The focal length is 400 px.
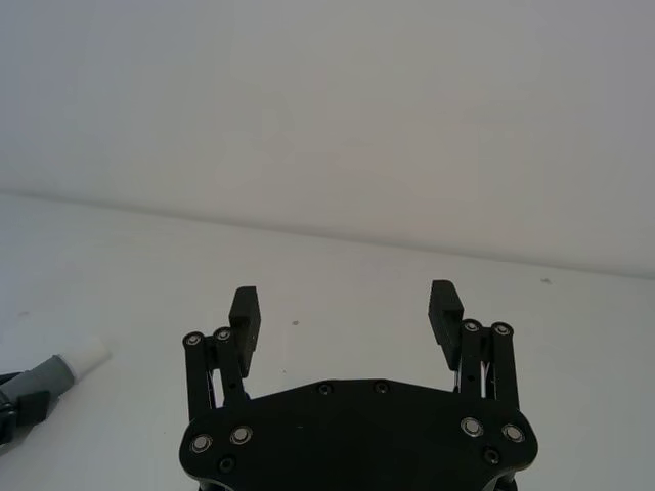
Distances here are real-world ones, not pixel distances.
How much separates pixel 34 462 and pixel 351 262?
11.41 inches

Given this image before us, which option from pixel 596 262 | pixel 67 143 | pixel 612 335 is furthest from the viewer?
pixel 67 143

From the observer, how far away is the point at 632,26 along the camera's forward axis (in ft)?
1.046

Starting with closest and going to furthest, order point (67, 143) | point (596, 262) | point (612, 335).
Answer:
point (612, 335), point (596, 262), point (67, 143)

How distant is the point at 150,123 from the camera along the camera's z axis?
46.3 centimetres

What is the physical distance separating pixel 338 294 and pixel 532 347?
16.7 cm

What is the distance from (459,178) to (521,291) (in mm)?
127

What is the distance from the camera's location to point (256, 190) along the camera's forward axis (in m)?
0.475

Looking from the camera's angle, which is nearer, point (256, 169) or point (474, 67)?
point (474, 67)

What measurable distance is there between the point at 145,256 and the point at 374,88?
0.288 metres

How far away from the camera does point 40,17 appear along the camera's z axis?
0.430 meters

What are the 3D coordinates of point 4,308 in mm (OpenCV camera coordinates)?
(-278, 55, 341)

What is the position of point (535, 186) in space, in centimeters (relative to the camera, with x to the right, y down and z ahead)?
(20.6, -5.8, 39.9)

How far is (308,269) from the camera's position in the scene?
0.404 meters

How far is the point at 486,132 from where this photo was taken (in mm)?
382

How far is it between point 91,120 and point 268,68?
0.791ft

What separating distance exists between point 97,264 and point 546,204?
45.8 centimetres

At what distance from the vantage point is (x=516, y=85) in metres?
0.357

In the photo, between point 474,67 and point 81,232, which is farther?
point 81,232

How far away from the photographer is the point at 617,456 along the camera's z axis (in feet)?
0.785

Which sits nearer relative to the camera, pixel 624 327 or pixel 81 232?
pixel 624 327

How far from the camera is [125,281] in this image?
1.248 feet

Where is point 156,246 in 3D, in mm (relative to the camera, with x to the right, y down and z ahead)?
(-190, 1, 440)
